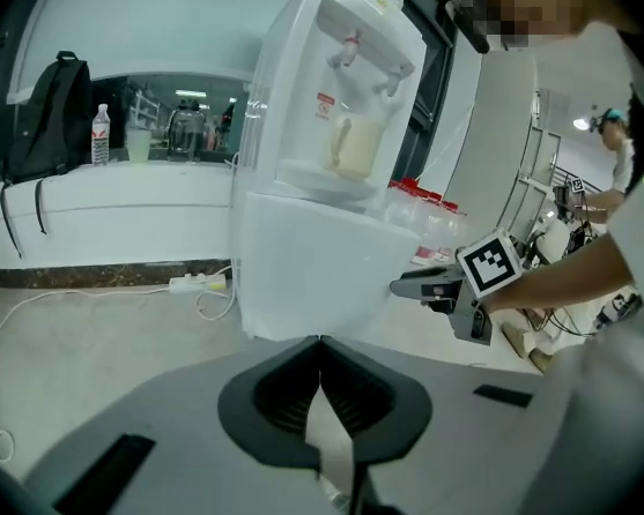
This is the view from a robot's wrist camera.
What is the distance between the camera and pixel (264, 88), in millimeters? I'd say 206 mm.
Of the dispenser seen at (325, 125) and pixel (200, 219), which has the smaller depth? The dispenser seen at (325, 125) is closest.
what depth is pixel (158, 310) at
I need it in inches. The depth is 15.8 in.
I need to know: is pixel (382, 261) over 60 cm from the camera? No.
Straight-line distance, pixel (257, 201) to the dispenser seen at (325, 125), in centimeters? Close to 18.1 cm.
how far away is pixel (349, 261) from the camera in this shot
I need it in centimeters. The camera is 28.5 cm from pixel (349, 261).
